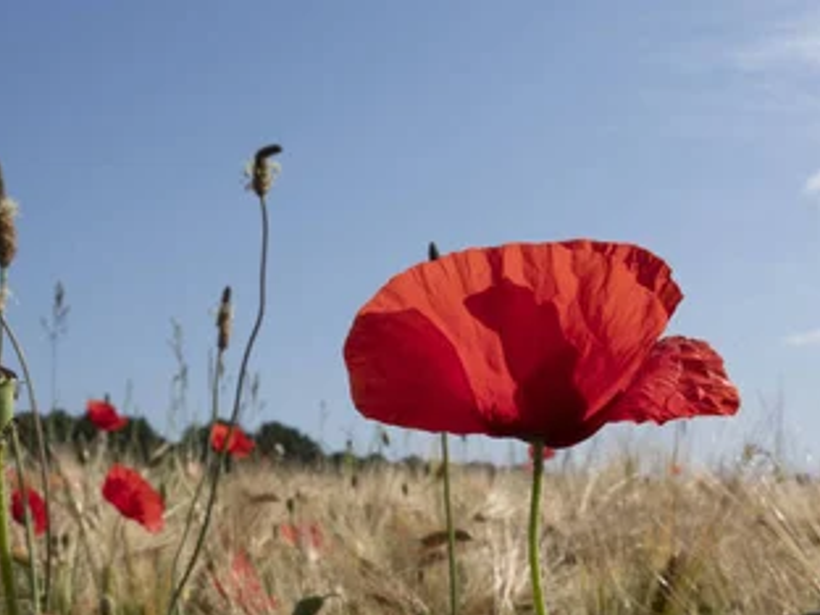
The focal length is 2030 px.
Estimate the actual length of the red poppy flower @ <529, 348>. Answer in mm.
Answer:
71
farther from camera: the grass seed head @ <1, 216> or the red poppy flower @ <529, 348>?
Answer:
grass seed head
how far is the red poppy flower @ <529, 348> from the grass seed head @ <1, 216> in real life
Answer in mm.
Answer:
150
